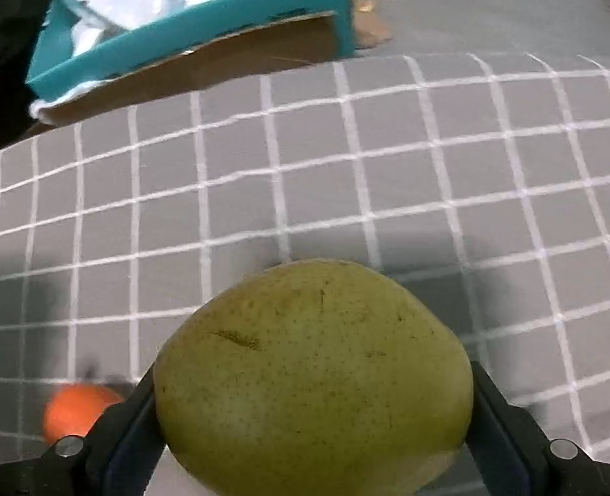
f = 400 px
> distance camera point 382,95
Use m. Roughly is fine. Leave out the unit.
0.20
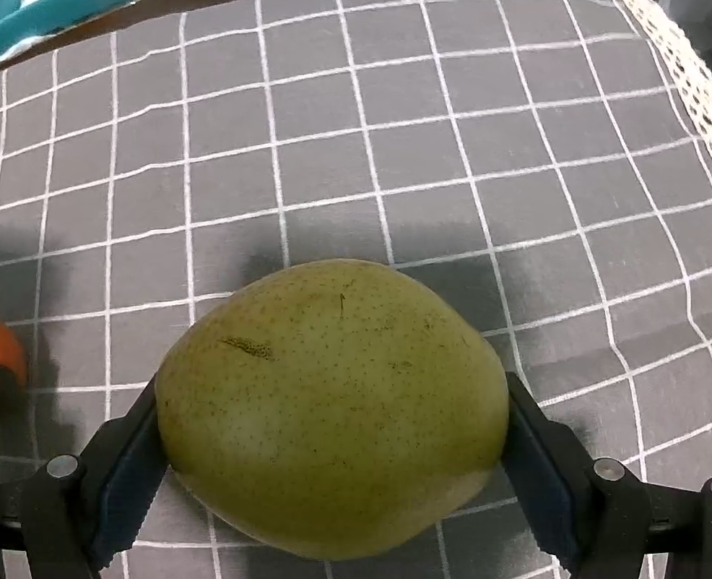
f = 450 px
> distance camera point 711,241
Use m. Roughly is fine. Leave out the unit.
0.15
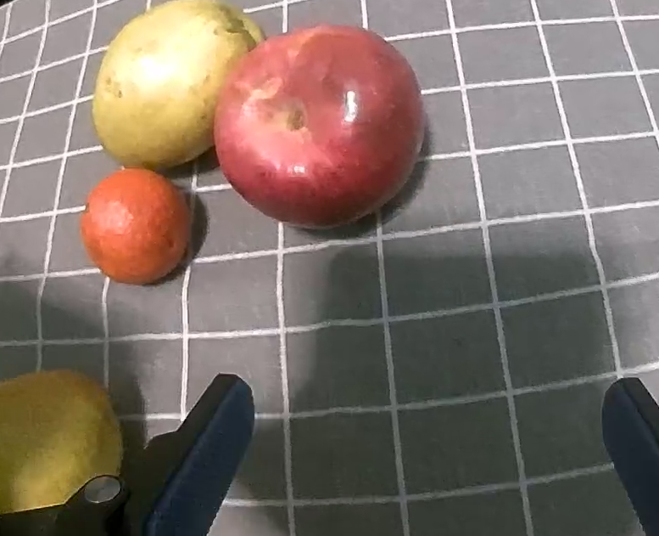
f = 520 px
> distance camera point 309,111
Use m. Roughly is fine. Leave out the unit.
0.16
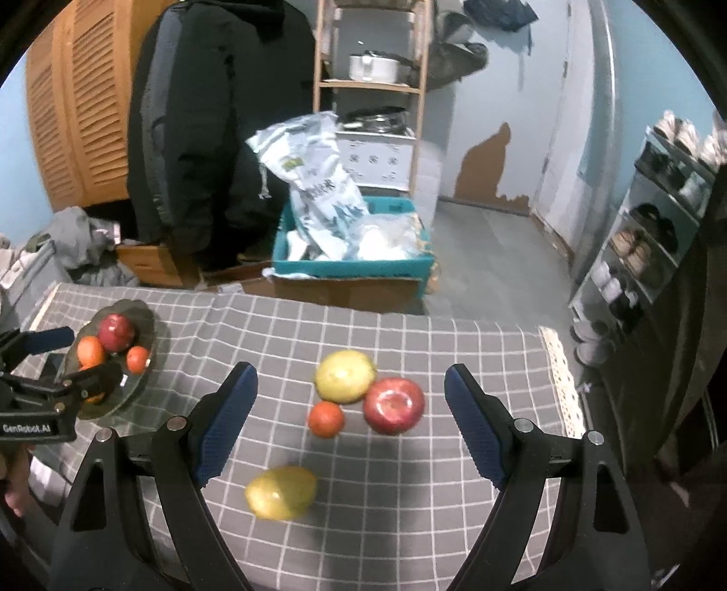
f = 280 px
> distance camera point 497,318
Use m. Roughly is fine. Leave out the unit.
0.95
